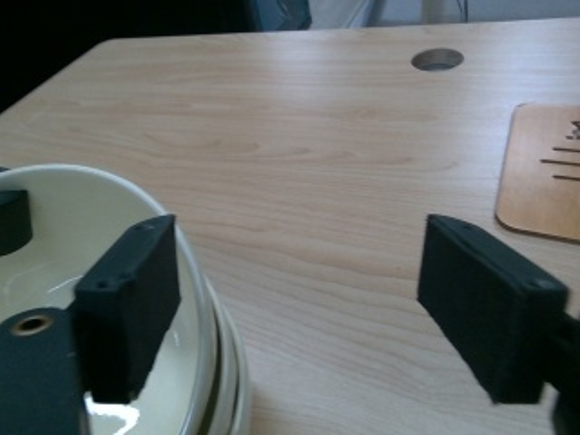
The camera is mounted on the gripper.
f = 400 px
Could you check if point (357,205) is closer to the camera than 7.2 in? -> no
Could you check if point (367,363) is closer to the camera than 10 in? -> yes
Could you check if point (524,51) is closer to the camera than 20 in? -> yes
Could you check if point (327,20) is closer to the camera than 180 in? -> yes
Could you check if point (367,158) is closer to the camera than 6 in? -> no
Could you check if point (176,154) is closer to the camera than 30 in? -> yes
